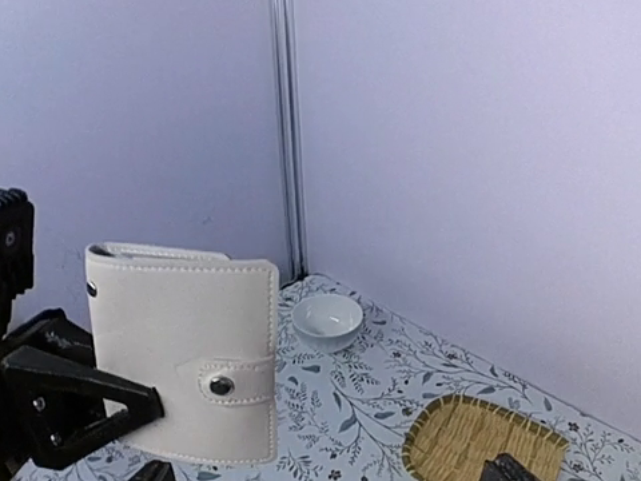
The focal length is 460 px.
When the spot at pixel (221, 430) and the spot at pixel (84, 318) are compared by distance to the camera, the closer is the spot at pixel (221, 430).
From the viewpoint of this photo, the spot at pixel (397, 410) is 0.629 m away.
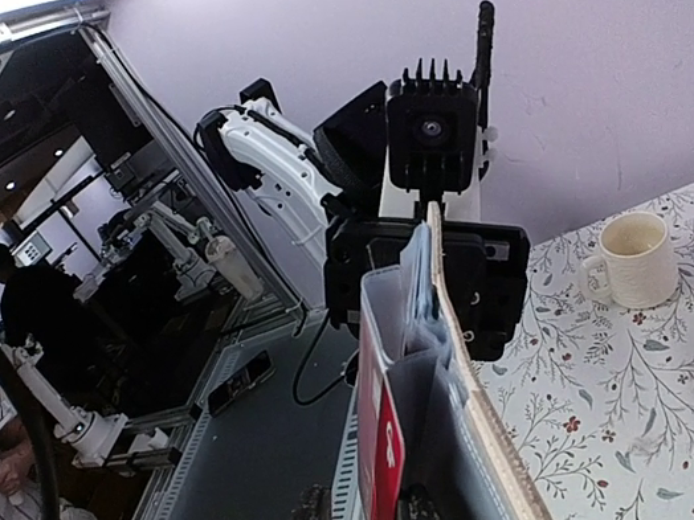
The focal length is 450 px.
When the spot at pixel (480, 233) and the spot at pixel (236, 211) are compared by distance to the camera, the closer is the spot at pixel (480, 233).
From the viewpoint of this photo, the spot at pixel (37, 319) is 2.501 m away.
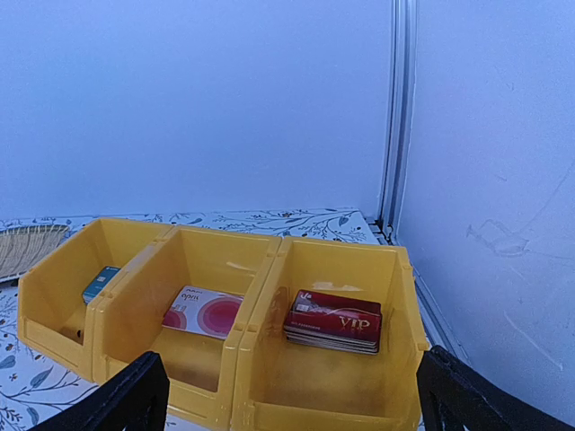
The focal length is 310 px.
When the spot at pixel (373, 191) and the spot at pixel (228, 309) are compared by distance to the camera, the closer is the spot at pixel (228, 309).
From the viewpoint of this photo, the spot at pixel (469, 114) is 0.286 m away.
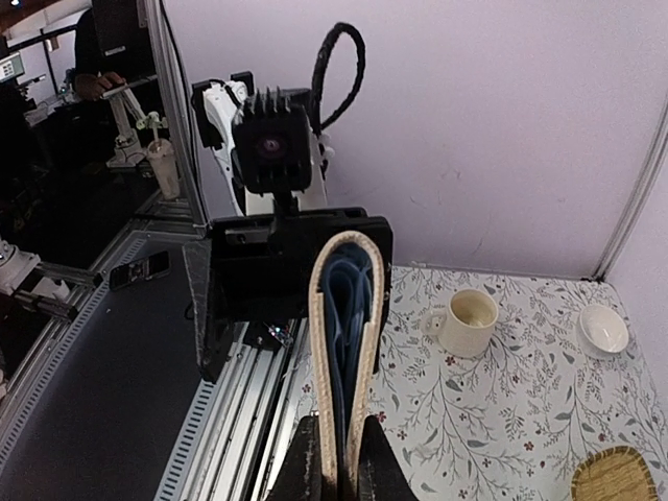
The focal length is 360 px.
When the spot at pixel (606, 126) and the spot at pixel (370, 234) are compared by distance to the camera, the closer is the spot at pixel (370, 234).
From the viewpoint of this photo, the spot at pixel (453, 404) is 0.519 m away.
